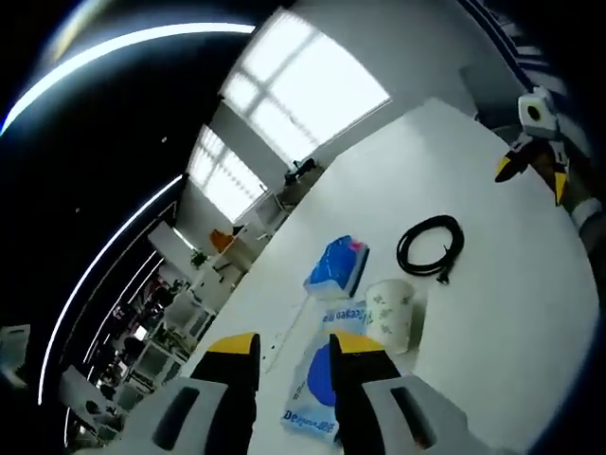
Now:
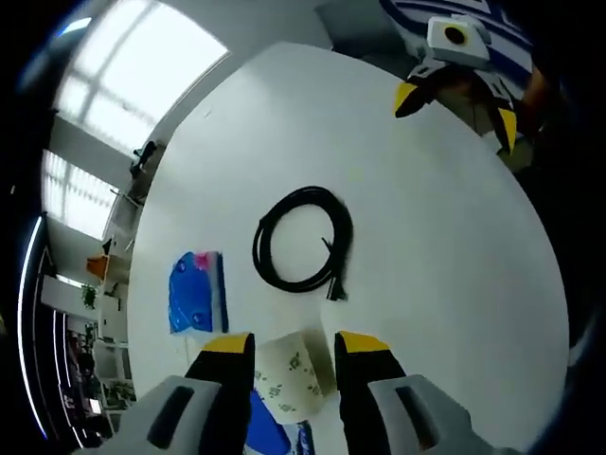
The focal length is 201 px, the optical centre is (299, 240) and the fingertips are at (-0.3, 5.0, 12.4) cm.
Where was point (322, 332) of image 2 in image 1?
[426, 300]
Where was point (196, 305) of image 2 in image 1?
[341, 268]
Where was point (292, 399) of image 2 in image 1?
[393, 323]
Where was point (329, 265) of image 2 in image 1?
[442, 261]
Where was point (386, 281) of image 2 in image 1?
[475, 277]
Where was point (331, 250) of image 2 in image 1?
[447, 252]
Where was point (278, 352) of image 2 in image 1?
[398, 290]
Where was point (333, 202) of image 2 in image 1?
[456, 227]
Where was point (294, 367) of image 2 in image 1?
[404, 302]
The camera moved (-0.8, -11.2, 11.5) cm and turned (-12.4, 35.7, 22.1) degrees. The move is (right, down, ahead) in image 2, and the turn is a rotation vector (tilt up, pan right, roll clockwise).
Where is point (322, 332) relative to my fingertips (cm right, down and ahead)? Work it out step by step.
Match in image 1: (426, 300)
Lens distortion: noticeable, but triangulation still works here
With the camera's turn undone = (426, 300) rotated by (12.4, -35.7, -22.1) degrees = (291, 228)
Shift in y = 228 − 332 = -104 px
Pixels from centre = 228 − 240 = -12 px
Depth = (focal length × move down − pixels from centre × move ahead) ÷ shift = (201 × (-11.2) − (-12) × 11.5) ÷ (-104) = (-2251.2 − (-138)) ÷ (-104) = -2113.2 ÷ (-104) = 20.3 cm
Right of the camera ≈ 2.5 cm
Down from the camera ≈ 10.0 cm
Offset = (right, down, depth) − fingertips = (2.5, 10.0, 20.3) − (-0.3, 5.0, 12.4) = (2.8, 5.0, 7.9) cm
Between the fingers? no
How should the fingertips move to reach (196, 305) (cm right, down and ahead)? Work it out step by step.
Match in image 1: (341, 268)
Lens distortion: too large to triangulate
Estimated depth ≈ 25.5 cm
Right of the camera ≈ -15.1 cm
Down from the camera ≈ 9.6 cm
Offset = (right, down, depth) − fingertips = (-15.1, 9.6, 25.5) − (-0.3, 5.0, 12.4) = (-14.8, 4.6, 13.1) cm
Between the fingers? no
